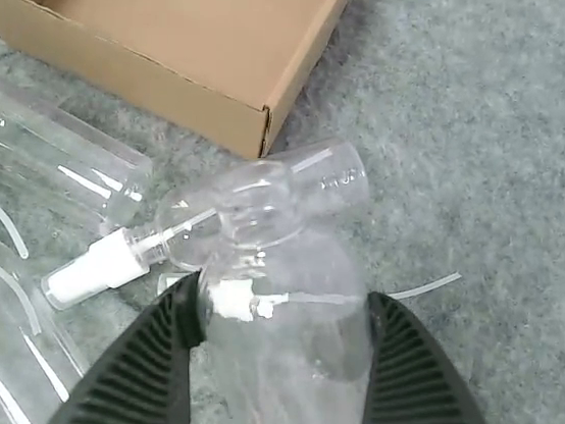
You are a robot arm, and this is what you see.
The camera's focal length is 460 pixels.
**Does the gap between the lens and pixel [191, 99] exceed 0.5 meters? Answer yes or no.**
No

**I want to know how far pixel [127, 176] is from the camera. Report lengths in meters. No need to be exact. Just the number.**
0.23

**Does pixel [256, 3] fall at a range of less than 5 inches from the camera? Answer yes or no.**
No

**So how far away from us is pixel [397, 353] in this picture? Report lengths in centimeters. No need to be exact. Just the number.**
10

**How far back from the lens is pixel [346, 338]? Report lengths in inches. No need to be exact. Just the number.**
5

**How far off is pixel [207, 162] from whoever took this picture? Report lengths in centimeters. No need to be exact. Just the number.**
24

